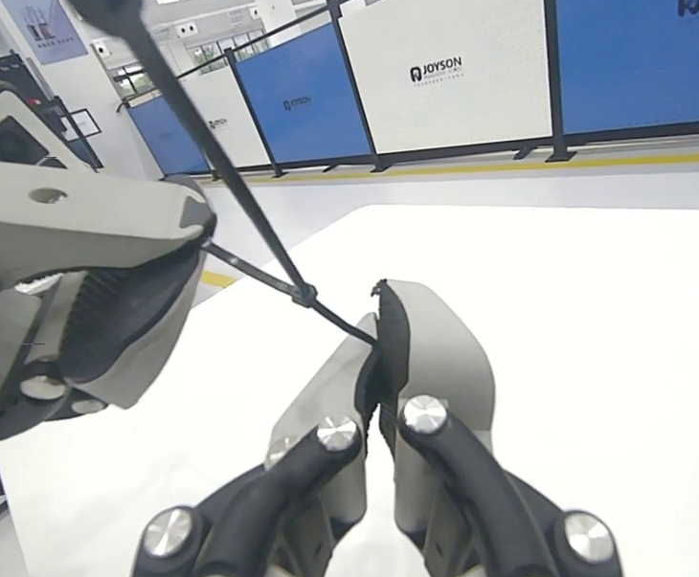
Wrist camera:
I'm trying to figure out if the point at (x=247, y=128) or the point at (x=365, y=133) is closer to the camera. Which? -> That's the point at (x=365, y=133).
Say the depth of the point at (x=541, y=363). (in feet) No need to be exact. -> The point at (x=541, y=363) sits about 1 foot away.
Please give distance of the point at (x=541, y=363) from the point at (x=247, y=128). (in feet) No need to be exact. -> I get 14 feet.
